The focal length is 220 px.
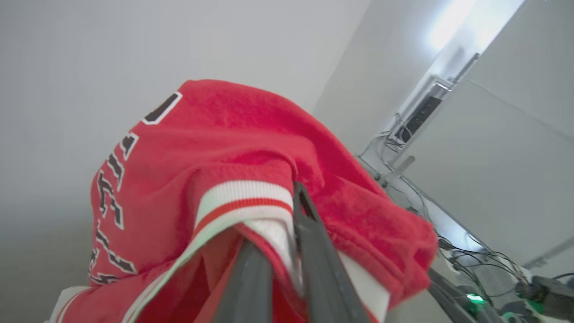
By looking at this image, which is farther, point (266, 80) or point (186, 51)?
point (266, 80)

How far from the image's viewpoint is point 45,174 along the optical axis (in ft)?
1.018

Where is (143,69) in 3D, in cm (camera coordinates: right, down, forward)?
(-19.6, -12.1, 29.9)

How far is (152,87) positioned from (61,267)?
256mm

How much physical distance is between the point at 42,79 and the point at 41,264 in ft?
0.708

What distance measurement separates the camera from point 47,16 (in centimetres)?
20.6

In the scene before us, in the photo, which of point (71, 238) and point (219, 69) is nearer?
point (71, 238)

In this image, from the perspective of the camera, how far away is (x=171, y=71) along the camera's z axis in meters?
0.324

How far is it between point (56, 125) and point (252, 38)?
0.306m

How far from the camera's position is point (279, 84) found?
1.565 feet

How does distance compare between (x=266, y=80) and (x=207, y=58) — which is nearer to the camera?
(x=207, y=58)

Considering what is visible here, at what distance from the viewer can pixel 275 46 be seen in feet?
1.333

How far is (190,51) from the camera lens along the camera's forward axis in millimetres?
321

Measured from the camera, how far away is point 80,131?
0.304m

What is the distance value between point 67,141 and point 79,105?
0.203ft

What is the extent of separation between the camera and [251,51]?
0.384 m

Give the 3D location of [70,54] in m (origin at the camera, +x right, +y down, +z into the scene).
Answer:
(-0.247, -0.117, 0.240)
